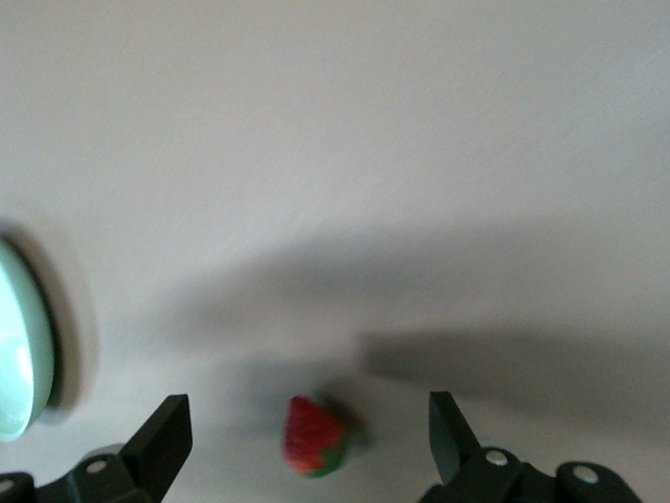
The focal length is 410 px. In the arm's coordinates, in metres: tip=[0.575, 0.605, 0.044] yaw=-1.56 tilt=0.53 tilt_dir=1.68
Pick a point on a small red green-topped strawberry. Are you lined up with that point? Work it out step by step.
Small red green-topped strawberry: at (315, 435)
Going straight down, the gripper lands at: (356, 363)
Offset right in the image ≈ -0.009 m
Offset up in the image ≈ -0.029 m
Image right, in the arm's axes = (cos(yaw), sin(yaw)) = (cos(-1.56), sin(-1.56)) = (0.011, -1.000)
Image up, in the arm's axes = (-sin(yaw), cos(yaw)) = (1.000, 0.011)
Move = offset right × image right + offset up × image up = -0.009 × (0.011, -1.000) + (-0.029) × (1.000, 0.011) = (-0.029, 0.009) m
New position = tip + move = (0.575, 0.605) + (-0.029, 0.009) = (0.546, 0.614) m
Length of the move = √((-0.029)² + 0.009²) = 0.030 m
Lined up (within 0.02 m)? 0.030 ≥ 0.02, so no
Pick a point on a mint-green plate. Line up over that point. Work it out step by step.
Mint-green plate: at (34, 376)
Going straight down, the gripper lands at: (356, 363)
Offset right in the image ≈ -0.257 m
Offset up in the image ≈ -0.054 m
Image right, in the arm's axes = (cos(yaw), sin(yaw)) = (cos(-1.56), sin(-1.56)) = (0.011, -1.000)
Image up, in the arm's axes = (-sin(yaw), cos(yaw)) = (1.000, 0.011)
Move = offset right × image right + offset up × image up = -0.257 × (0.011, -1.000) + (-0.054) × (1.000, 0.011) = (-0.057, 0.256) m
New position = tip + move = (0.575, 0.605) + (-0.057, 0.256) = (0.518, 0.861) m
Length of the move = √((-0.057)² + 0.256²) = 0.262 m
Lined up already (within 0.02 m)? 0.262 ≥ 0.02, so no
